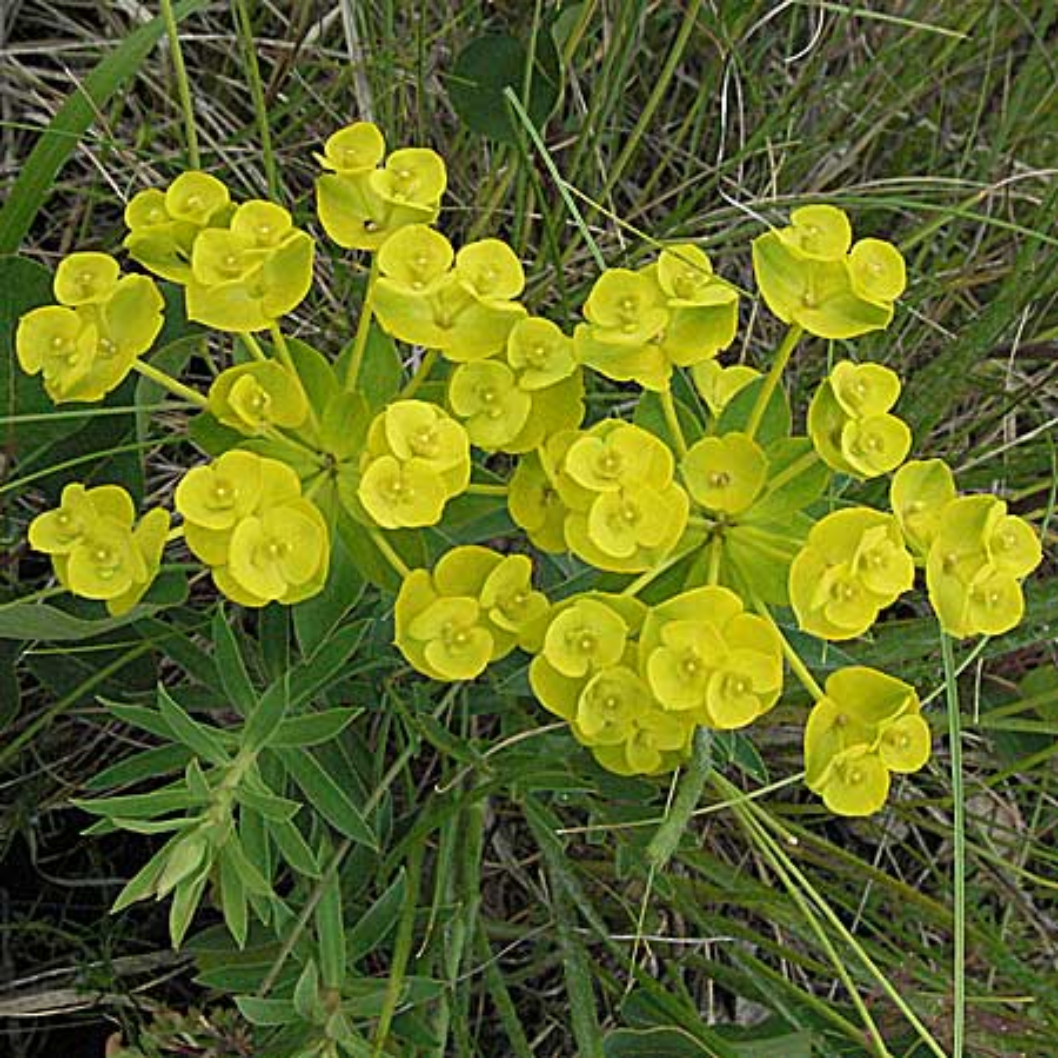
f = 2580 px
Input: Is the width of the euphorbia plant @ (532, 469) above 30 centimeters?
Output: No
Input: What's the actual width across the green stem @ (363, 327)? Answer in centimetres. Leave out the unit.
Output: 0.2
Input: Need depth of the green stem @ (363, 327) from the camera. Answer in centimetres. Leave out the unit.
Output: 42.3
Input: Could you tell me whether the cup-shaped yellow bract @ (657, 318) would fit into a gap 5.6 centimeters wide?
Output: Yes
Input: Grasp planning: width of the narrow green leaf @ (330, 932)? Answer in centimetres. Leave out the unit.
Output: 0.5
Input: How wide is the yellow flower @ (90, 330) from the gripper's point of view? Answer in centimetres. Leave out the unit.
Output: 2.3
